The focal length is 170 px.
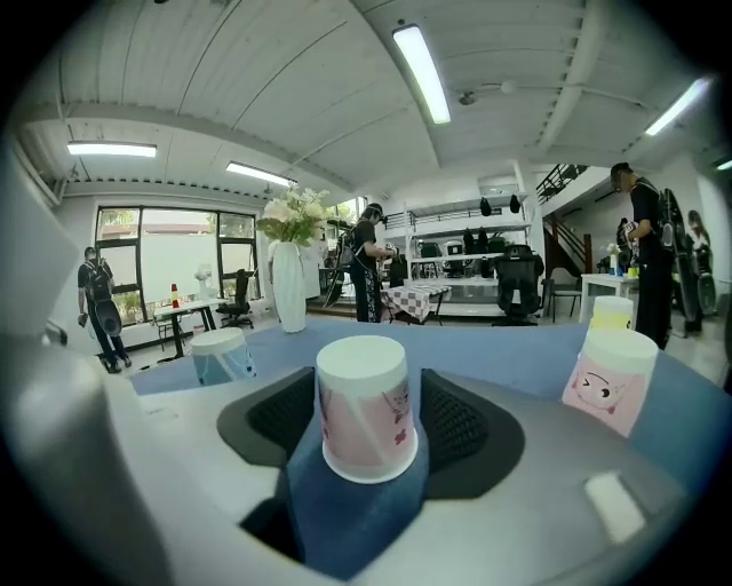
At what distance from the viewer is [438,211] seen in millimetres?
2722

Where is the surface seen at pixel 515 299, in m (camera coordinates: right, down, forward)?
(1.612, 0.138, 1.560)

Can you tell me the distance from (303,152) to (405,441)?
3.310 meters

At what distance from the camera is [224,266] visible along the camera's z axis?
3183 mm

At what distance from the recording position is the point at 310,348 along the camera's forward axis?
0.296m

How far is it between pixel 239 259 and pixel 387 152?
3.850 m

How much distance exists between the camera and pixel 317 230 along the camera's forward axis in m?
0.409

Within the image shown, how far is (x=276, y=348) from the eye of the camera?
29.7cm

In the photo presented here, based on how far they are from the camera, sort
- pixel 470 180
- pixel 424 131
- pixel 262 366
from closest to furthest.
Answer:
pixel 262 366 < pixel 424 131 < pixel 470 180

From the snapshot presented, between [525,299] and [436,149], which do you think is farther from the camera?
[436,149]

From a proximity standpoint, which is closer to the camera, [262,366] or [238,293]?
[262,366]

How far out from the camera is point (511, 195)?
1.808 m

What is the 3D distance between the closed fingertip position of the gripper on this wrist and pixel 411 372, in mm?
130

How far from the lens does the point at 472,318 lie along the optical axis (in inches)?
97.82

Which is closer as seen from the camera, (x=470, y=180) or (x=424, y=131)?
(x=424, y=131)

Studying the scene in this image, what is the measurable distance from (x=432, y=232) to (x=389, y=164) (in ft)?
5.302

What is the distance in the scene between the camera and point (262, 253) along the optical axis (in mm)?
3723

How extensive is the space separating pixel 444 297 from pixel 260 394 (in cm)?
214.4

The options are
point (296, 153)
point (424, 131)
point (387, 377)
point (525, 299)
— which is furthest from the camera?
point (296, 153)

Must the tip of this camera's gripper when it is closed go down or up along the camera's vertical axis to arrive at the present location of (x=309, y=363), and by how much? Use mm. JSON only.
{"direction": "down", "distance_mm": 64}

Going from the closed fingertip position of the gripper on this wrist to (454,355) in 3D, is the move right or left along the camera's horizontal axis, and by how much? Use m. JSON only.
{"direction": "right", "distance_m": 0.135}

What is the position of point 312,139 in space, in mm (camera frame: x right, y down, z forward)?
(-804, -2135, 1981)

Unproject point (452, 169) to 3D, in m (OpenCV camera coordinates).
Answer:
(1.537, -2.141, 2.629)

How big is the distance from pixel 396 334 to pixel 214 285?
14.027 feet

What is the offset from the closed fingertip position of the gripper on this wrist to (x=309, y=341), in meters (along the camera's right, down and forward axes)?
(-0.111, 0.057, 0.220)

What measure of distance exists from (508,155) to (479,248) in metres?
1.926

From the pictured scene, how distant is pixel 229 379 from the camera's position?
12.1 cm
